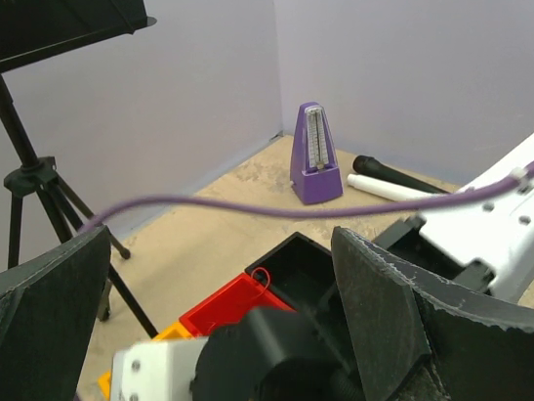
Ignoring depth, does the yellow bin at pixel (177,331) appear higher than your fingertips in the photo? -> No.
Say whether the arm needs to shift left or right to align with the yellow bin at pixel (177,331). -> Left.
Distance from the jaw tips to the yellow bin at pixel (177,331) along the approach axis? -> About 9.8 cm.
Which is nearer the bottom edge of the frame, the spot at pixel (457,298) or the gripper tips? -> The spot at pixel (457,298).
